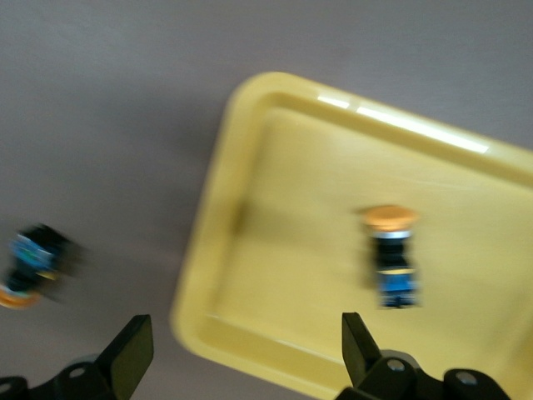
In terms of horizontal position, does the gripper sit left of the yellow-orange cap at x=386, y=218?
Yes.
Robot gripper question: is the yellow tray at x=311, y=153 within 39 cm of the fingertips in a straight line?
Yes.
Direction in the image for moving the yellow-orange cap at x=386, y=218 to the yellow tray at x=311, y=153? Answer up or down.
Up.
